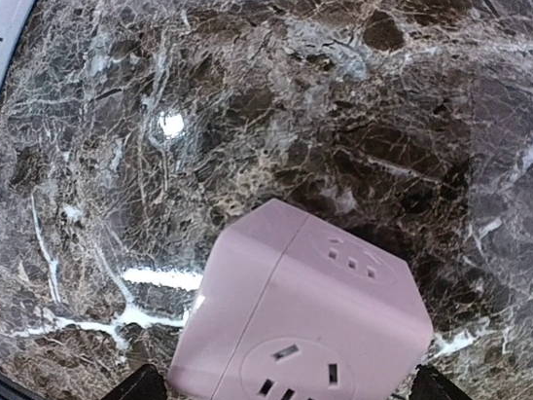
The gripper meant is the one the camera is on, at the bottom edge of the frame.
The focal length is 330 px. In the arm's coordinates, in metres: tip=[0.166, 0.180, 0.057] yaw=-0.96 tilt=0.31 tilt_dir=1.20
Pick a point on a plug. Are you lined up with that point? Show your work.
Plug: pixel (302, 358)
Going straight down, the gripper lands at: (288, 387)
Offset right in the picture ~ 0.006 m
Offset up in the picture ~ 0.019 m
Picture right, in the arm's axes = (cos(yaw), sin(yaw)) = (cos(-0.96), sin(-0.96)) = (0.574, -0.819)
Picture up, in the arm's axes = (-sin(yaw), cos(yaw)) = (0.819, 0.574)
Move = offset right * picture right + offset up * picture up = 0.006 * (0.574, -0.819) + 0.019 * (0.819, 0.574) = (0.019, 0.006) m
Goal = tip + move = (0.166, 0.180) + (0.019, 0.006) = (0.185, 0.186) m
Length of the move = sqrt(0.019**2 + 0.006**2) = 0.01992 m
Lined up (within 0.02 m)? 0.01992 < 0.02, so yes
